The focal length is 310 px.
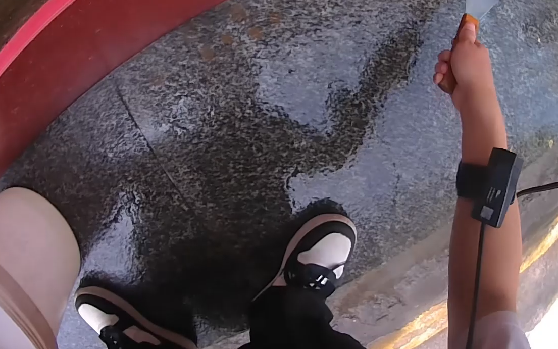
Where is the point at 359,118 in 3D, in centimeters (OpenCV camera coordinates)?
(11.5, -8.1, 42.9)

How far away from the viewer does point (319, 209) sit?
0.477 metres

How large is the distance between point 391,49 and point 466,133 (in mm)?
177

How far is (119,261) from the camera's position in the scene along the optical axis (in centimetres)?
45.5

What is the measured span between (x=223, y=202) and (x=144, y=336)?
28.2cm

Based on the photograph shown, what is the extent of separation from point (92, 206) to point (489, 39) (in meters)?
0.700

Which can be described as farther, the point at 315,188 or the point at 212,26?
the point at 315,188

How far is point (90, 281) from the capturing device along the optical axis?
46.3 centimetres

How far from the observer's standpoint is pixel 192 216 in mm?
446

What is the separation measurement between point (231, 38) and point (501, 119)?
1.098ft

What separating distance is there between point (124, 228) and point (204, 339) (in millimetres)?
286

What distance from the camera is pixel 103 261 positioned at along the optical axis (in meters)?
0.451

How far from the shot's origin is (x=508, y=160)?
0.211 metres

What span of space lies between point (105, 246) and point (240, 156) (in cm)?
27.3

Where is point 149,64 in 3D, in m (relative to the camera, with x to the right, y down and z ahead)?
(-0.170, -0.141, 0.359)

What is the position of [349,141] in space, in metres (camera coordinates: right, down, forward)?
(0.102, -0.048, 0.443)

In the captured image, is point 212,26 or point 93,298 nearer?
point 212,26

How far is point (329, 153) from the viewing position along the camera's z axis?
1.463ft

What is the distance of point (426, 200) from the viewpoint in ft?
1.649

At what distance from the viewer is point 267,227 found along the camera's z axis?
0.474m
